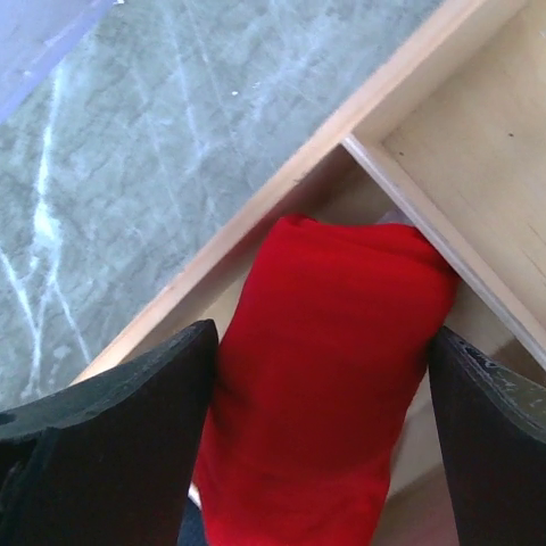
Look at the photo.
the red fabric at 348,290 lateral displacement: Right by 0.8 centimeters.
